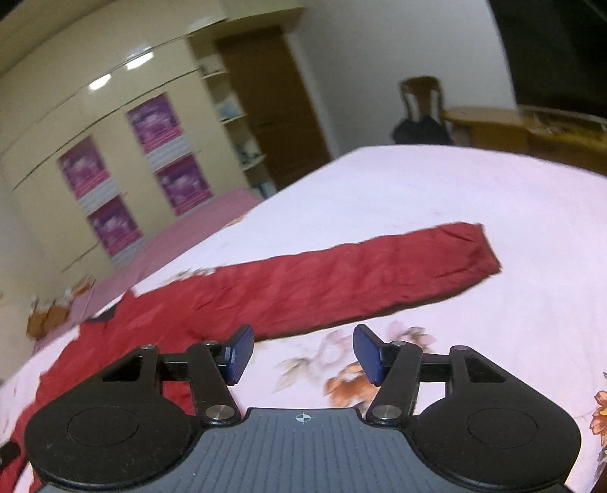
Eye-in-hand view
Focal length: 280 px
What depth would a depth sensor at the camera report for the surface at (352, 69)?
Its depth is about 2.16 meters.
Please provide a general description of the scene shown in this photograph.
The photograph shows an indoor room viewed at a tilt, with a red garment spread across a pale surface that has a floral pattern. A black and grey gripper occupies the bottom of the view. In the background are cream-coloured panels with purple posters, a brown door, and a wooden chair beside a piece of wooden furniture.
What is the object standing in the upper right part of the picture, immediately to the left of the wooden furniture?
It is a wooden chair with a dark item on it.
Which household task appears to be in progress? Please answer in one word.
Folding
quick q: the surface at (286, 54) under 1 meter from the cam?
nope
What's the z-distance of the surface at (148, 190) from the camera?
Depth: 2.04 meters.
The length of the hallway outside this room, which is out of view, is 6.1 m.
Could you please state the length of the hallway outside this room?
The hallway outside this room is 6.1 m long.
I'd like the distance from the camera to the point located at (505, 125).
Estimated at 0.96 meters.
